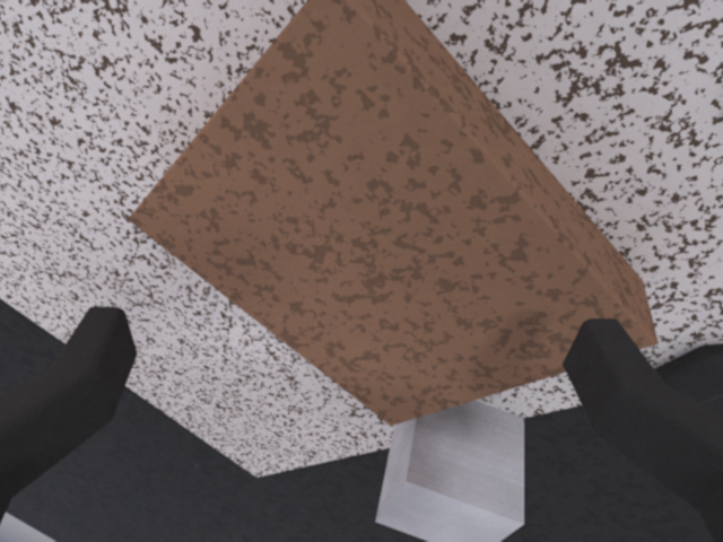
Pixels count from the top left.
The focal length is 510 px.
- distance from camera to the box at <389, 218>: 0.14m
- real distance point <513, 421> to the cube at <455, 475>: 0.04m
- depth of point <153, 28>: 0.15m
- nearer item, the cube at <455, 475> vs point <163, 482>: the cube at <455, 475>
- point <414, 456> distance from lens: 0.21m
